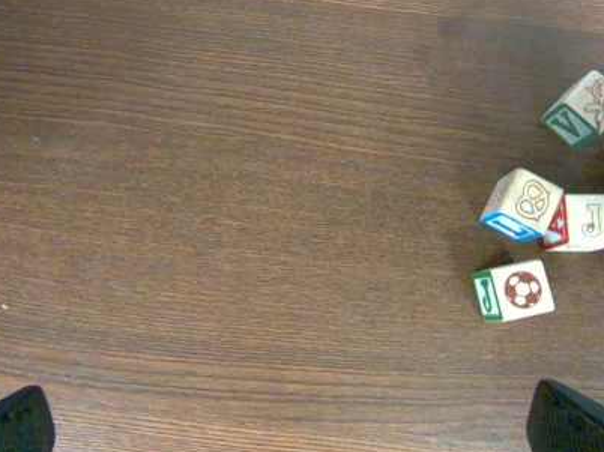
<question>How far forward of the tool tip is the soccer-ball block at pixel <511, 287>, along the tool axis (cm)?</question>
<answer>16.3 centimeters</answer>
<question>Does reaching the soccer-ball block at pixel <511, 287> mean moving the hand left or right?</question>
<answer>Right</answer>
